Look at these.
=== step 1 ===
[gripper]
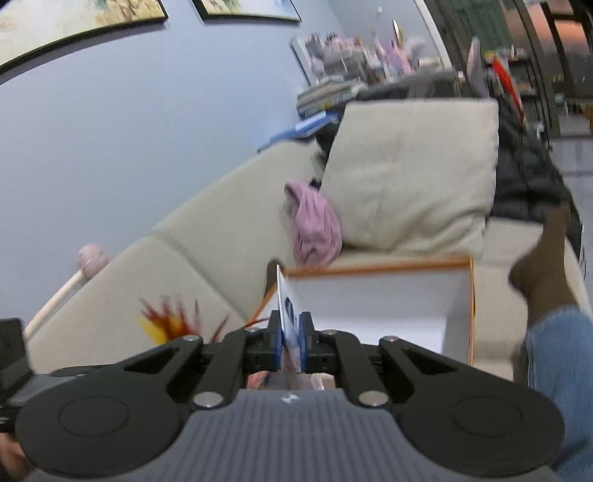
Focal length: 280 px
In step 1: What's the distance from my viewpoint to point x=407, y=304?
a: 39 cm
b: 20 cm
a
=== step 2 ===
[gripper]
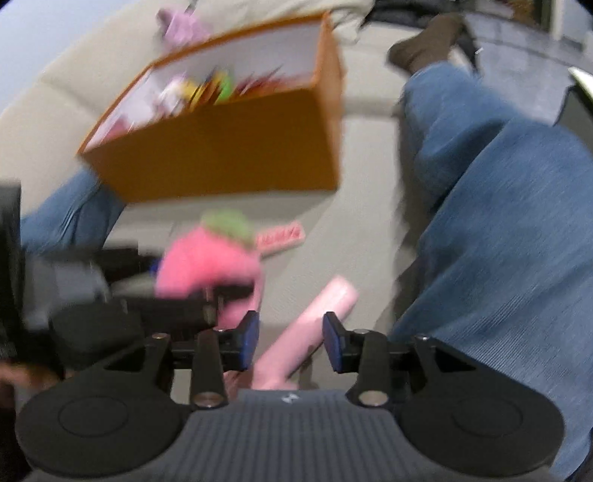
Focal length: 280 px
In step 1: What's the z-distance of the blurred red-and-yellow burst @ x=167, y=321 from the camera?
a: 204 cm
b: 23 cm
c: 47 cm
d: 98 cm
c
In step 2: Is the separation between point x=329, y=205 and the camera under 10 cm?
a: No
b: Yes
a
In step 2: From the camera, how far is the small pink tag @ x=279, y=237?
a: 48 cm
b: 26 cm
b
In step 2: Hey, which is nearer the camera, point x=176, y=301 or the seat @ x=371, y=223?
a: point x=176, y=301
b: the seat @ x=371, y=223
a
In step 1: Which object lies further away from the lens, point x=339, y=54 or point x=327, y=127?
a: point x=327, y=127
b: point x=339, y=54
b
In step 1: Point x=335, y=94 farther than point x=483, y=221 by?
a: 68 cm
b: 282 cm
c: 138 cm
a
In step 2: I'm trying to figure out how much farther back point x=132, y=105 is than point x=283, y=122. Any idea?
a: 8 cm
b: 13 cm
b
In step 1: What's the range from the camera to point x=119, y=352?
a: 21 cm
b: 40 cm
b
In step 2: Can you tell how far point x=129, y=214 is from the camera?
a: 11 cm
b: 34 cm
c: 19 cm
b
